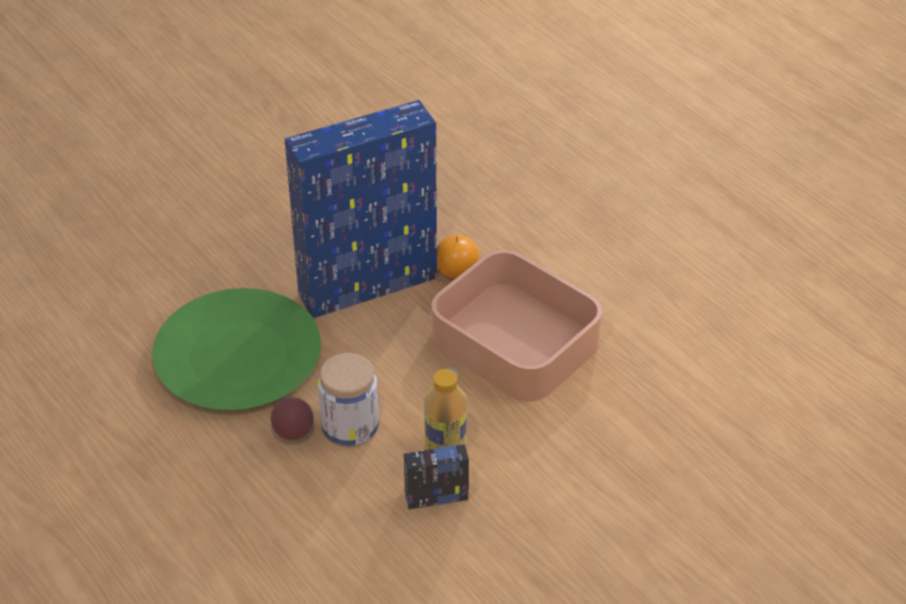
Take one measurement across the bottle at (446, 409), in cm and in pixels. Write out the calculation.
Actual size ≈ 5.2 cm
Edge pixels: (424, 409), (465, 409)
Size in pixels = 465 − 424 = 41 px
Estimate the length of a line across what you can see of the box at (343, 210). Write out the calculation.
Actual size ≈ 20.5 cm
Edge pixels: (291, 215), (436, 202)
Size in pixels = √((436 − 291)² + (215 − 202)²) = 146 px
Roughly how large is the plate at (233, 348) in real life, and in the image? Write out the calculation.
Actual size ≈ 23.0 cm
Edge pixels: (153, 348), (320, 348)
Size in pixels = 320 − 153 = 167 px
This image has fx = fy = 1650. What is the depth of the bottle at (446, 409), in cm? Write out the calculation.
Distance from the camera = focal length × actual size / size in pixels = 1650 × 5.2 / 41 = 209.3 cm
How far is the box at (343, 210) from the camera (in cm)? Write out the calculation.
Distance from the camera = focal length × actual size / size in pixels = 1650 × 20.5 / 146 = 231.7 cm
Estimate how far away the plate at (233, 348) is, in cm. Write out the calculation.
Distance from the camera = focal length × actual size / size in pixels = 1650 × 23.0 / 167 = 227.2 cm
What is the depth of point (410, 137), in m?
2.182
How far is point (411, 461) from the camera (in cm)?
204.0
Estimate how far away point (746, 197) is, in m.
2.517
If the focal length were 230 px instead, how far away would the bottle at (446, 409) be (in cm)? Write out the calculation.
Distance from the camera = focal length × actual size / size in pixels = 230 × 5.2 / 41 = 29.2 cm
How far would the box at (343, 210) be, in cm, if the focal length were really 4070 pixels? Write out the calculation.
Distance from the camera = focal length × actual size / size in pixels = 4070 × 20.5 / 146 = 571.5 cm
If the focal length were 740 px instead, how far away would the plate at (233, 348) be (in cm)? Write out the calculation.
Distance from the camera = focal length × actual size / size in pixels = 740 × 23.0 / 167 = 101.9 cm
